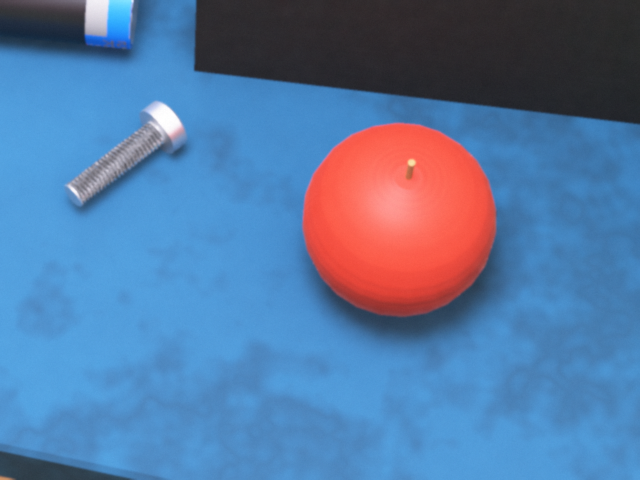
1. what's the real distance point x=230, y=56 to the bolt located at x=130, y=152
~5.5 centimetres
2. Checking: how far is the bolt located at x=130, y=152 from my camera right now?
~77.1 centimetres
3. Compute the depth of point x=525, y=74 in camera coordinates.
~78.3 centimetres
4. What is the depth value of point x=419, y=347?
~75.9 centimetres
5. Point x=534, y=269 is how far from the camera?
~77.6 centimetres
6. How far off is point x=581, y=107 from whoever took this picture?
~80.0 centimetres
